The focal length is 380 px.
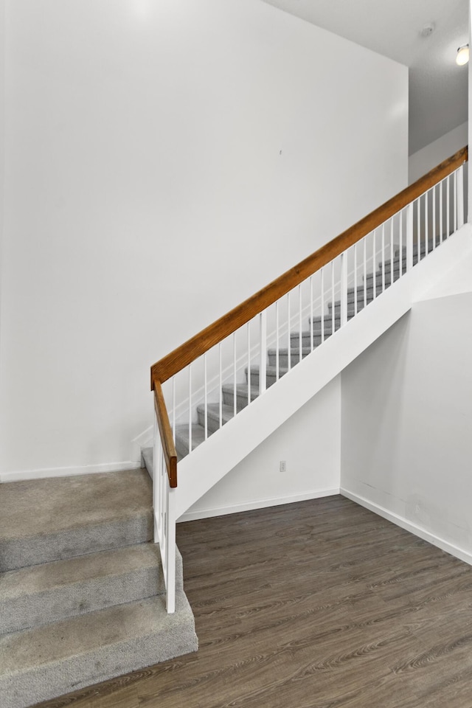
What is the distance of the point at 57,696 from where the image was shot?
161cm

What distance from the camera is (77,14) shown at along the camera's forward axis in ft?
9.81

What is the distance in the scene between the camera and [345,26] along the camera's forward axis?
152 inches

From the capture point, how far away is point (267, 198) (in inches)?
145

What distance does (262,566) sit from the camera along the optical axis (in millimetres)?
2555

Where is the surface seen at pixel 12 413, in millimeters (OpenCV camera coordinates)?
(-1674, 444, 2865)

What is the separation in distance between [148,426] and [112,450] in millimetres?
335

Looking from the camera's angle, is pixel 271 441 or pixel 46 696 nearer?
pixel 46 696

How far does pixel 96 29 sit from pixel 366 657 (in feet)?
14.8

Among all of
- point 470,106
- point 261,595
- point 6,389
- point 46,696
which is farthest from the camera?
point 470,106

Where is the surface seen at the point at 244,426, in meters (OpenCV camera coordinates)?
(0.05, 0.45, 2.37)

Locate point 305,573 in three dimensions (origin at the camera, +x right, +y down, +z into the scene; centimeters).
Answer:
(45, 141, 246)

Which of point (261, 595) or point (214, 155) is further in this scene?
point (214, 155)

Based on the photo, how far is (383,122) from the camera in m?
4.25

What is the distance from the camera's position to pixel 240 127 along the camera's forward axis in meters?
3.58

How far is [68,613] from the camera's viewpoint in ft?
6.11

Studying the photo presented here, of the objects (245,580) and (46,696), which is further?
(245,580)

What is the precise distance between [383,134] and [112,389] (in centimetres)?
395

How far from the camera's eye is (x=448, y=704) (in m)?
1.55

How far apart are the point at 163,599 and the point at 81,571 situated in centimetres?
45

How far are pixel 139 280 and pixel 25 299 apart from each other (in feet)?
2.82

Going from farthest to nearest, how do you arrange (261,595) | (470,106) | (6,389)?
(470,106) > (6,389) > (261,595)

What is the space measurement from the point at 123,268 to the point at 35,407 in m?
1.29
